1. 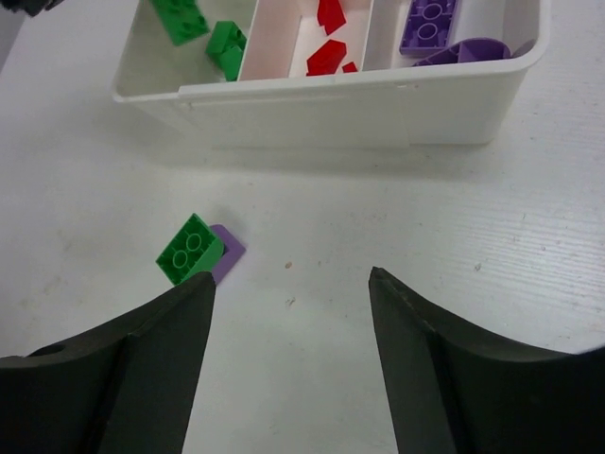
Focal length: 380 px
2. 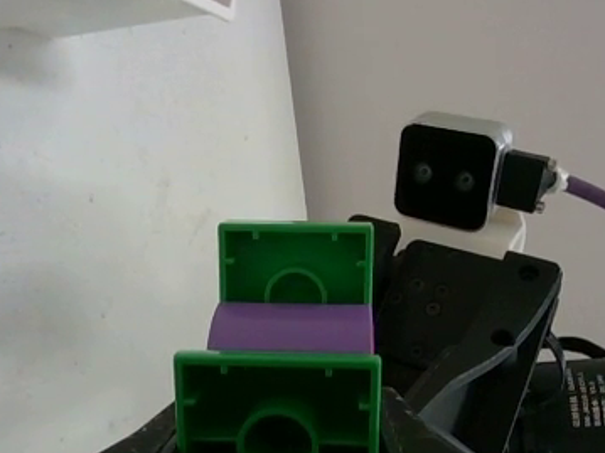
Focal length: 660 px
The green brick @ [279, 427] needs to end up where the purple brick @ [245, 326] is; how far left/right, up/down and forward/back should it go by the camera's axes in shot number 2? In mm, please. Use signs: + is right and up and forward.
-7, +17, +11
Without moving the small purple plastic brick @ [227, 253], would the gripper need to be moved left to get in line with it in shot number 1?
Yes.
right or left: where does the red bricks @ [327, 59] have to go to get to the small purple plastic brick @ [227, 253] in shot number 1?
left
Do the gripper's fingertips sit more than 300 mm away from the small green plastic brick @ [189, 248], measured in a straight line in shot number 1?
No.
